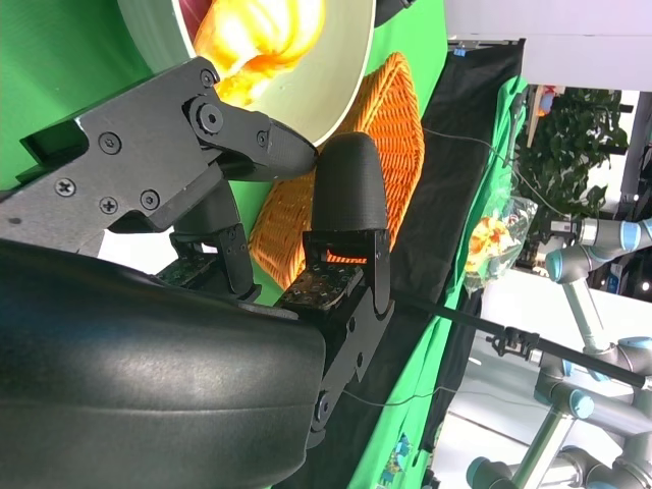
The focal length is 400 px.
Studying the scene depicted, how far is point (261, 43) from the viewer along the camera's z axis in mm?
225

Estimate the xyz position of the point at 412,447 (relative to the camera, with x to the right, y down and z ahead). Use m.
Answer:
(0.215, 0.545, 1.048)

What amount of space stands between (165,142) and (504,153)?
114.9 cm

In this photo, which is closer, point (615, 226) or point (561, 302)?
point (615, 226)

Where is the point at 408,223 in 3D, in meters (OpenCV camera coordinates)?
(0.191, -0.049, 0.990)

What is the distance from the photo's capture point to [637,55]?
2.202 meters

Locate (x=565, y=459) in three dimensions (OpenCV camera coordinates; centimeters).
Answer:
(85.0, 78.6, 141.9)

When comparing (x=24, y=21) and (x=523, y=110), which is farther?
(x=523, y=110)

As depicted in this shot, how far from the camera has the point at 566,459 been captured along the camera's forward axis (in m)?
1.419

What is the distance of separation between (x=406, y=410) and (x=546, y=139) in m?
4.217

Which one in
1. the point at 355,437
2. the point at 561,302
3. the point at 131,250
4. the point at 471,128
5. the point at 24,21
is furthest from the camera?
the point at 561,302

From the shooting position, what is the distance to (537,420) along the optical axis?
1.689 metres

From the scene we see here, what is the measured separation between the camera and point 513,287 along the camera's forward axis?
1.942m

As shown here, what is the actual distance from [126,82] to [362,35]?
17.6 cm

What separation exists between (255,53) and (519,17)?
2.670m

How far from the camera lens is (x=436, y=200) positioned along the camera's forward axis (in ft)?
3.297

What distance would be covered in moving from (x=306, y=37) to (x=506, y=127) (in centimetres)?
100.3

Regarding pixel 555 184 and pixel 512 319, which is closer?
pixel 512 319

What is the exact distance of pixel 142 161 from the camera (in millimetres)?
95

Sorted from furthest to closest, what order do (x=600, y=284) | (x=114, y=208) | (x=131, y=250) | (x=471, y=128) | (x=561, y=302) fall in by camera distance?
(x=600, y=284)
(x=561, y=302)
(x=471, y=128)
(x=131, y=250)
(x=114, y=208)

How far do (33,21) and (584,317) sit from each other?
68.52 inches

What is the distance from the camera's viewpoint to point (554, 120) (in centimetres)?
418.3

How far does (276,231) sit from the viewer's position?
1.230ft
